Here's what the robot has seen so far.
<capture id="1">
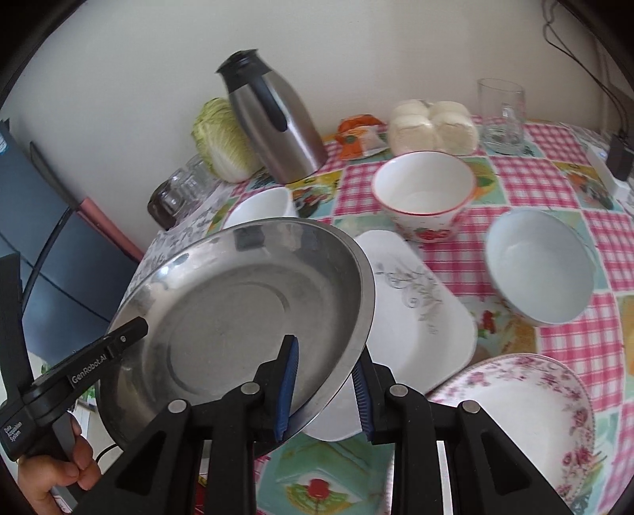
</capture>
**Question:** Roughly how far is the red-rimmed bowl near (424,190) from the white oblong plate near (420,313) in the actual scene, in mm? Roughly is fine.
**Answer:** 170

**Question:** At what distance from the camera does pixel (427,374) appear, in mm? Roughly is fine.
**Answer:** 163

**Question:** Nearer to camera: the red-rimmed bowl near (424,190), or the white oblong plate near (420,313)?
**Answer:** white oblong plate

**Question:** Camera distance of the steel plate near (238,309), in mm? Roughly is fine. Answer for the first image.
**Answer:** 186

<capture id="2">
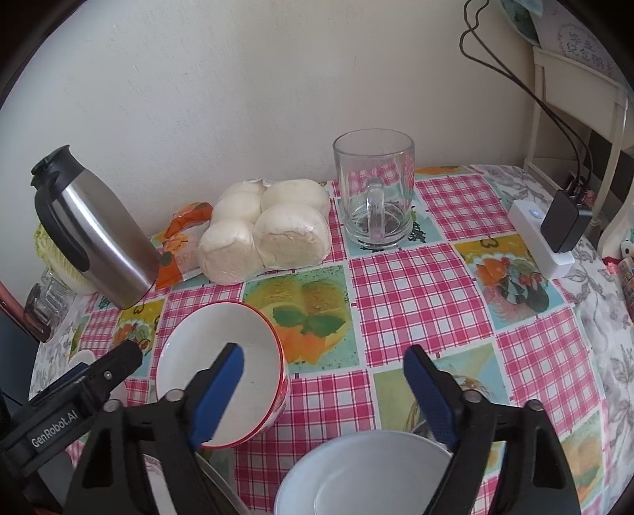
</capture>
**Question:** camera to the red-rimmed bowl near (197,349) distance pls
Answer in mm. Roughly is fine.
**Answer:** 189

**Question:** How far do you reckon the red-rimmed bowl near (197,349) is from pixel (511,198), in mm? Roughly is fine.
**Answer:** 454

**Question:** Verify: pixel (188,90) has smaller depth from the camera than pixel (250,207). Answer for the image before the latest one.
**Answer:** No

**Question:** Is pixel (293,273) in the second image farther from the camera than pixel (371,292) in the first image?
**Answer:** Yes

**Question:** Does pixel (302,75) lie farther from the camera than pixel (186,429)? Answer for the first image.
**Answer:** Yes

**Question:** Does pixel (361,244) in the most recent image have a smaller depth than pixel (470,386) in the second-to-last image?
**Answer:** No

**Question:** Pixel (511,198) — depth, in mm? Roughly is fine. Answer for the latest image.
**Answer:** 277

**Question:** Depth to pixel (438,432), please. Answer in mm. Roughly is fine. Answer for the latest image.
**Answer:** 68

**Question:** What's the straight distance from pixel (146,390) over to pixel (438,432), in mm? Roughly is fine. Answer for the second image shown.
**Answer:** 293

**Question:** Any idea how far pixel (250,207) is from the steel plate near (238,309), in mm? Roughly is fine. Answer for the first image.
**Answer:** 207

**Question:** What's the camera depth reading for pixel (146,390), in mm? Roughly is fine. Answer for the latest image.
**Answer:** 208

